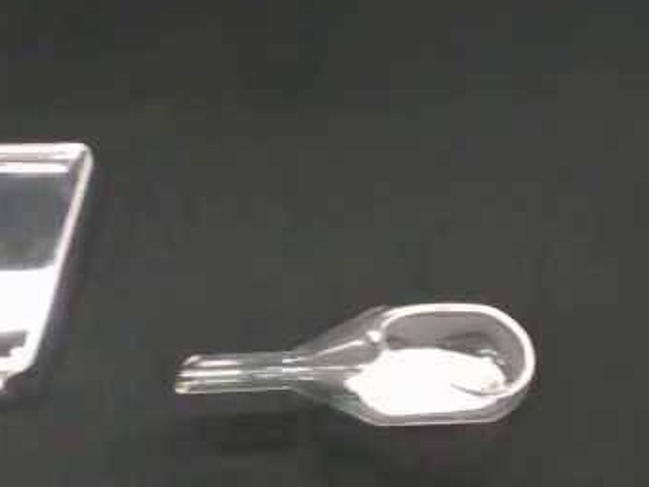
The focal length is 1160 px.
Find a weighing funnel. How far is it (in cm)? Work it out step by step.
Position in the image: (413, 369)
Edge pixels: (179, 370), (534, 362)
Span in pixels = √((534 - 179)² + (370 - 362)²) = 355 px
True span ≈ 10.9 cm
Depth = focal length × true span / span in pixels = 1160 × 10.9 / 355 = 35.6 cm
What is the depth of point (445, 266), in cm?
38.8
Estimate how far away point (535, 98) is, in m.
0.434
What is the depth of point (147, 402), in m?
0.361
